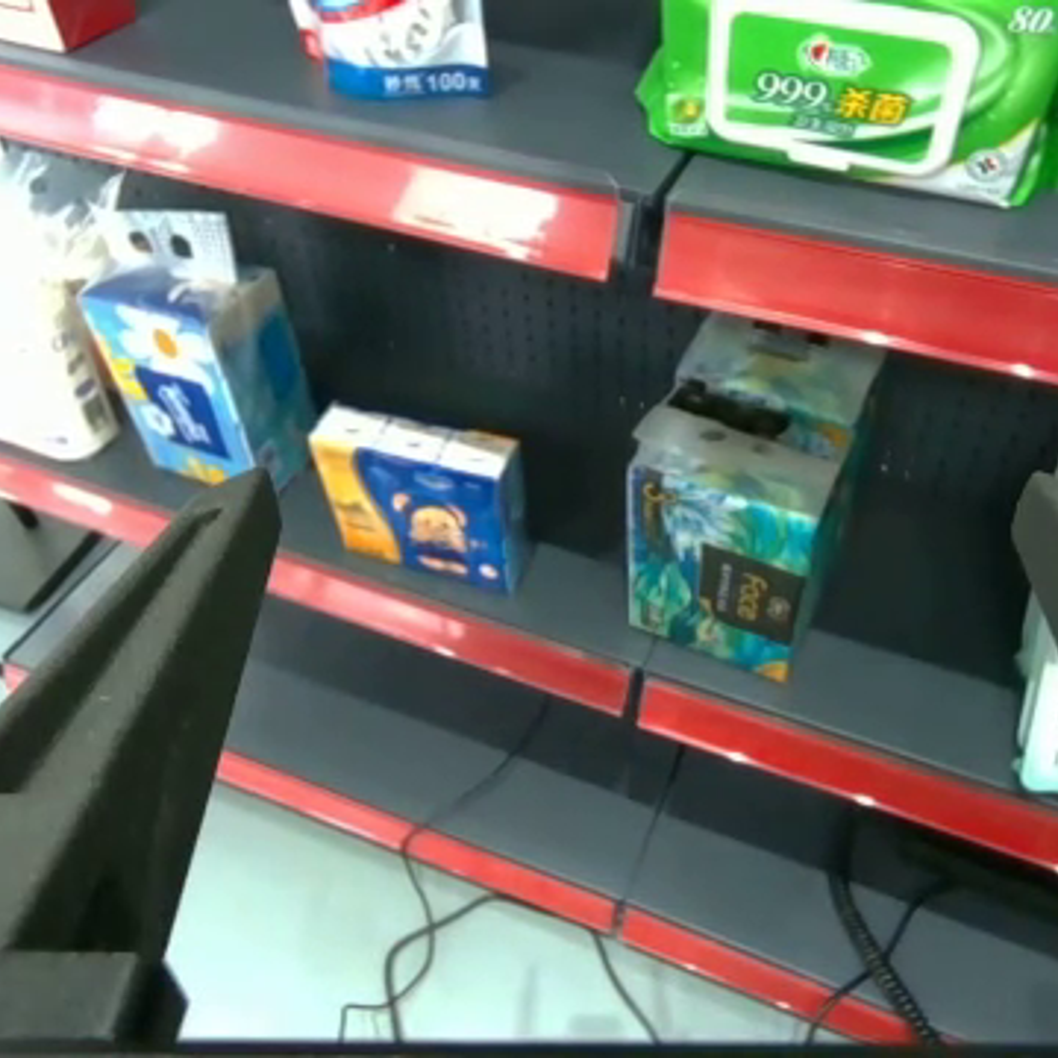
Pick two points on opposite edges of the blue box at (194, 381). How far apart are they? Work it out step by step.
Physical size ~ 14.8 cm
Edges: (127, 402), (296, 350)
Size in pixels = sqrt((296 - 127)**2 + (402 - 350)**2) = 177 px
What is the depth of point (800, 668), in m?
0.737
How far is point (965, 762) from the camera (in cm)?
68.2
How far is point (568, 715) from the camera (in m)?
1.082
